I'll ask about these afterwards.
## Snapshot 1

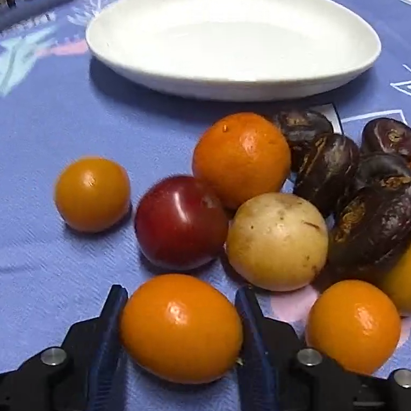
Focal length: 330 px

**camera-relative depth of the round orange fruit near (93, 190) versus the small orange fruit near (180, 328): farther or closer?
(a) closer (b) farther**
b

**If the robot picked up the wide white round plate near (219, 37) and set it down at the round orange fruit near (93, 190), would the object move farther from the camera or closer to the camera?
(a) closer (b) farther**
a

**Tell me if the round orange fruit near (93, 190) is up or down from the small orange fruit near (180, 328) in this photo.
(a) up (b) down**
a

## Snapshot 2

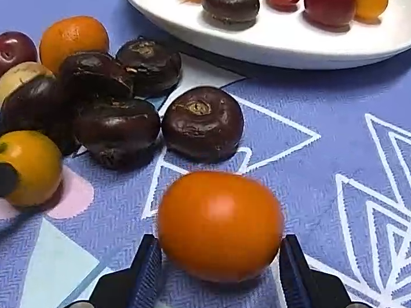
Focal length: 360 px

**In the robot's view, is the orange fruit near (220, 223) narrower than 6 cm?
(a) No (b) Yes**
b

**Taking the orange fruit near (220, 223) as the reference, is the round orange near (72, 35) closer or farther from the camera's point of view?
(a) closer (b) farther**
b

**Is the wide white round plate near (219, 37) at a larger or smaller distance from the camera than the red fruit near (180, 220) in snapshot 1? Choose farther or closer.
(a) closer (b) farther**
b

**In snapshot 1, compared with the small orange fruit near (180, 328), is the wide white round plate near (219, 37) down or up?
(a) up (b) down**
a

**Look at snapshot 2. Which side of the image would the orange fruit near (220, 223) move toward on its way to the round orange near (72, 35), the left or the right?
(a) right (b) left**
b

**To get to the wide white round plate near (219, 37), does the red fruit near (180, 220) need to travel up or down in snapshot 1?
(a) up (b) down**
a

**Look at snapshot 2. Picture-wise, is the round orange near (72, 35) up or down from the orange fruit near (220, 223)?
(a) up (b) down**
a

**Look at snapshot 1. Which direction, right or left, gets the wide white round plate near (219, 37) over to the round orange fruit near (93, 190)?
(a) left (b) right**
a

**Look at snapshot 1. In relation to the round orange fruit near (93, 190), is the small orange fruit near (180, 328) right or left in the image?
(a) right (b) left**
a

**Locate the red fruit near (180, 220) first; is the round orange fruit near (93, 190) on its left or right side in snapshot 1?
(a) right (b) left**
b

